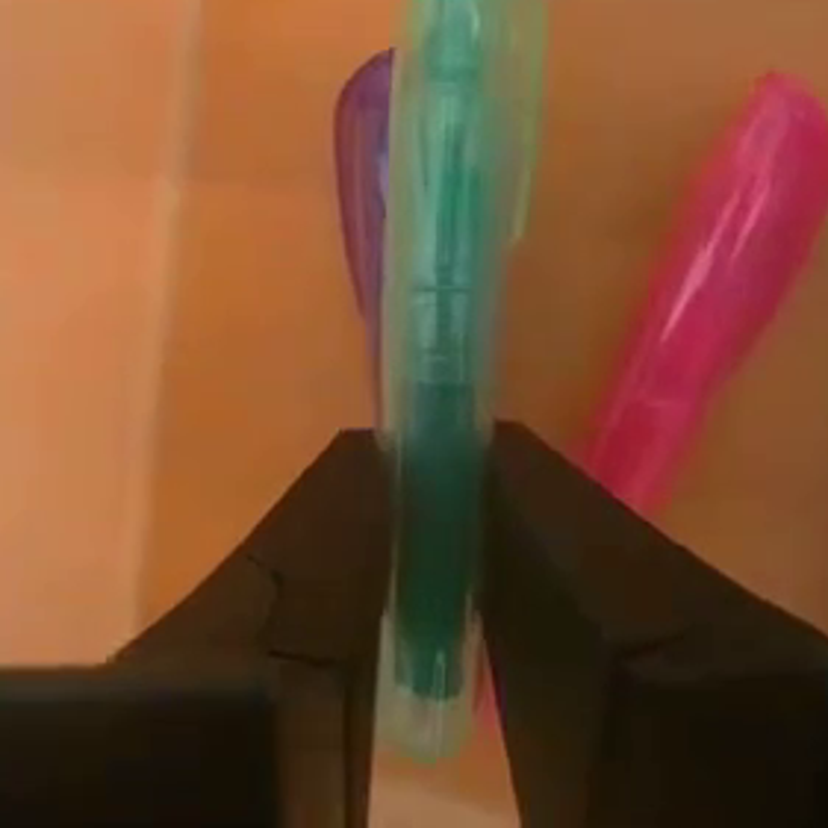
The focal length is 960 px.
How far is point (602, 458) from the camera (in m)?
0.120
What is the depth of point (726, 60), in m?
0.113
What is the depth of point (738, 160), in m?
0.111
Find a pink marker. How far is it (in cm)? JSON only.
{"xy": [764, 184], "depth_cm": 11.0}
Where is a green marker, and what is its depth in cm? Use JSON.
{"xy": [455, 213], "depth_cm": 9.6}
